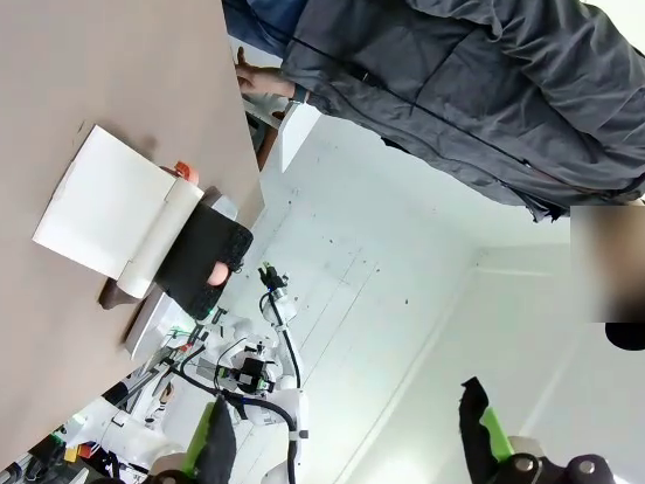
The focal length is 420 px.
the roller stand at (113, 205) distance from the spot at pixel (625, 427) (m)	2.313
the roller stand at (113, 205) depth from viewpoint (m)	0.312
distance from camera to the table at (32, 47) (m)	0.175
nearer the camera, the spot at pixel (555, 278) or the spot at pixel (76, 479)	spot at pixel (76, 479)
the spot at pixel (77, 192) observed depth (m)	0.289
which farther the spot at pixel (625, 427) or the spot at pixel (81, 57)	spot at pixel (625, 427)
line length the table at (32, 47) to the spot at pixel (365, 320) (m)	3.965
